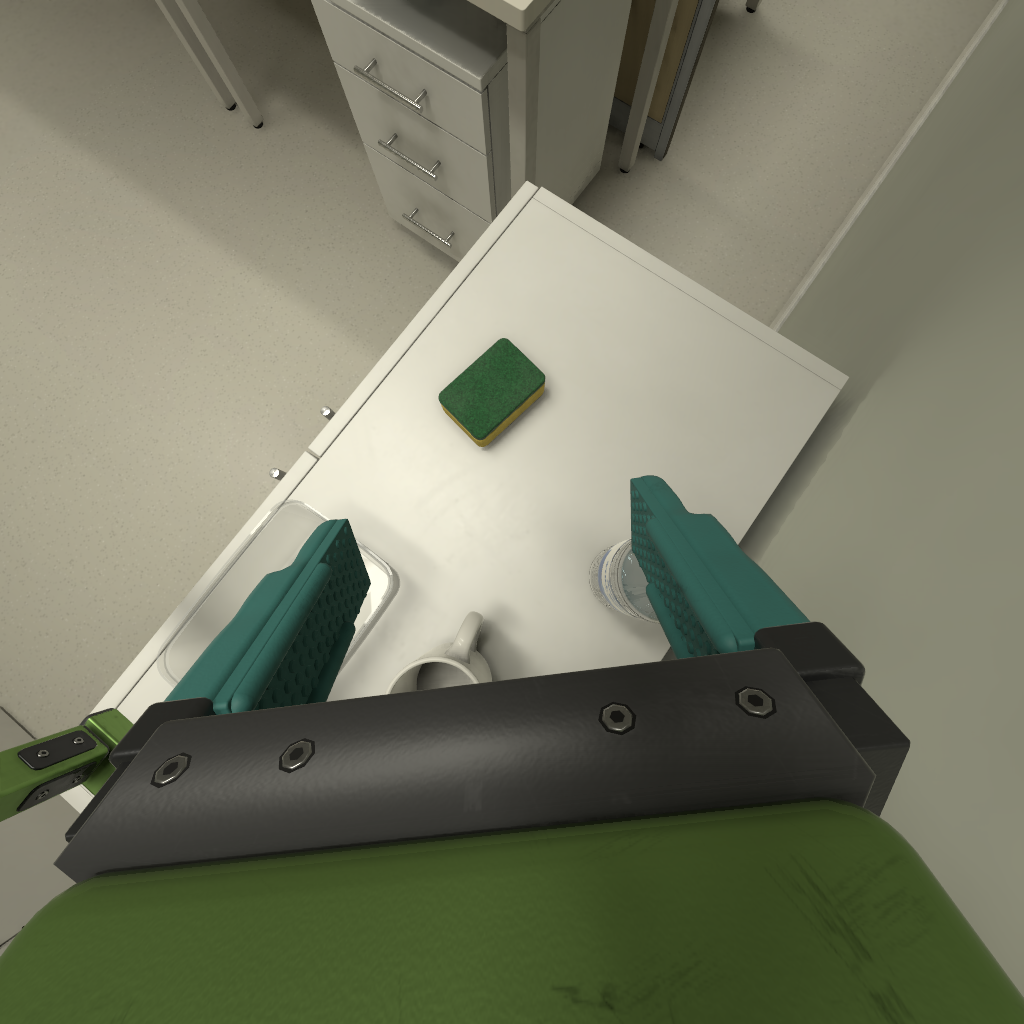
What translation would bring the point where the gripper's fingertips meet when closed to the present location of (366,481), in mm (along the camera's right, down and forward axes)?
(-145, -39, 304)

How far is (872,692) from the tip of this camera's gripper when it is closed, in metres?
0.213

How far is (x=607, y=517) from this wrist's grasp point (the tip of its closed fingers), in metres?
0.310

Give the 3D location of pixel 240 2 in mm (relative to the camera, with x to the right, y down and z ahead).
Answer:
(-961, -1803, 1553)

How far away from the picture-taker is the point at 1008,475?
22.9 centimetres

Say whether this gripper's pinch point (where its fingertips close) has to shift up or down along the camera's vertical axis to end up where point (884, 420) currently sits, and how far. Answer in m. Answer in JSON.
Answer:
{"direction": "up", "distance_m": 0.087}

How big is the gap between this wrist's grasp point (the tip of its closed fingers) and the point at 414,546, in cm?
30.8

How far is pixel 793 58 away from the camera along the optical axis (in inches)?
57.73

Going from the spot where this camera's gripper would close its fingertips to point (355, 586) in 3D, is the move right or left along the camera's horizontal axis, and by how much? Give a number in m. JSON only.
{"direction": "left", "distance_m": 0.045}

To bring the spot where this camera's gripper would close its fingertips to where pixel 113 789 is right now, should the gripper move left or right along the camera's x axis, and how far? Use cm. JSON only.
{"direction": "left", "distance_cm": 4.7}

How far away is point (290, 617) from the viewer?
10.5 cm

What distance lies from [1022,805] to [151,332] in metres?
1.896

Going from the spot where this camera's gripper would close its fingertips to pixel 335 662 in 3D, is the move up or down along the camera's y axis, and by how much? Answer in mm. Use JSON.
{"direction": "down", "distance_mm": 34}

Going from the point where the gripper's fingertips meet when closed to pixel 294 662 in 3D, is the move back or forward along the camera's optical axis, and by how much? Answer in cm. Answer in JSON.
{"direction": "back", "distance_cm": 4.8}

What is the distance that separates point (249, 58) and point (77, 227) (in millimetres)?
822

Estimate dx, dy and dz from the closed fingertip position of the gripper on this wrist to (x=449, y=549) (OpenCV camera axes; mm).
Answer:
(-57, 31, 291)

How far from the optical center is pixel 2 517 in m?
1.290

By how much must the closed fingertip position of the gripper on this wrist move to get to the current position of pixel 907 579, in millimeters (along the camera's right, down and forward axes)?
(226, 30, 91)

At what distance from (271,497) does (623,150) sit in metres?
1.530

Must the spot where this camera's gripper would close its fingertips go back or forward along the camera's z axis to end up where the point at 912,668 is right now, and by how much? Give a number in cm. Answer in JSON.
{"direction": "forward", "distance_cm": 5.4}
